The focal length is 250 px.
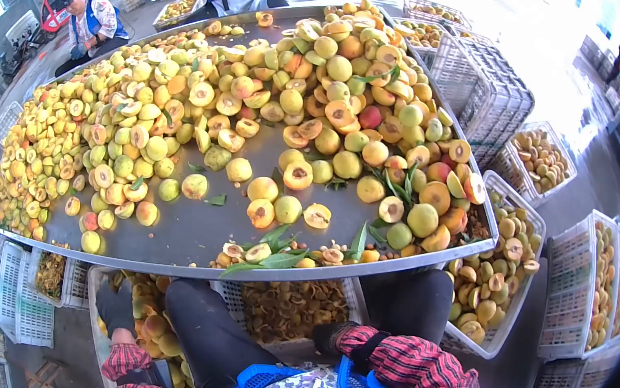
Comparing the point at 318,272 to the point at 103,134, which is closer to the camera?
the point at 318,272

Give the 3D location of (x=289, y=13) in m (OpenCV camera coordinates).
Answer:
(-0.075, -0.821, 0.933)

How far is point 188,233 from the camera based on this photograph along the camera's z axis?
0.508 meters

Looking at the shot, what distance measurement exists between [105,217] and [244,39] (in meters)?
0.853

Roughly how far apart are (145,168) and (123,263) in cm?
26.3

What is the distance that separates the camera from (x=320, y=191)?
564mm

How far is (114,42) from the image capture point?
1.140 metres

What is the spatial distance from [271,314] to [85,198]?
702 mm

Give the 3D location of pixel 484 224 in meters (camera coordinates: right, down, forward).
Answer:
(0.405, 0.077, 0.476)

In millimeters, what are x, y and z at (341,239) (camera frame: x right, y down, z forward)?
(64, 92, 498)

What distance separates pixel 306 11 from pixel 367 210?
3.146 ft

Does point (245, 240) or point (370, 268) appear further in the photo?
point (245, 240)

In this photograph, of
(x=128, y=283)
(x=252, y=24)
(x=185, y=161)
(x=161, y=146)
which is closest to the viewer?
(x=128, y=283)

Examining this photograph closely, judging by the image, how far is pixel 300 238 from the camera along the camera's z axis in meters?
0.503

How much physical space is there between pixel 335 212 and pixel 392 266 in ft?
0.561

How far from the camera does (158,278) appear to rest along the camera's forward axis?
582 mm

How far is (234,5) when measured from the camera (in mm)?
1055

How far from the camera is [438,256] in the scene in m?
0.427

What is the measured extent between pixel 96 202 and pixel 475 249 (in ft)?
3.059

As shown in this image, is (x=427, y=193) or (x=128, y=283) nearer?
(x=128, y=283)

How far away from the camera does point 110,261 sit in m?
0.405

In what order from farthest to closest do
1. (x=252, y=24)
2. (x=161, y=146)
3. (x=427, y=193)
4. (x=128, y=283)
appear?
(x=252, y=24) → (x=161, y=146) → (x=427, y=193) → (x=128, y=283)

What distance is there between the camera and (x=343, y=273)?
1.380 feet
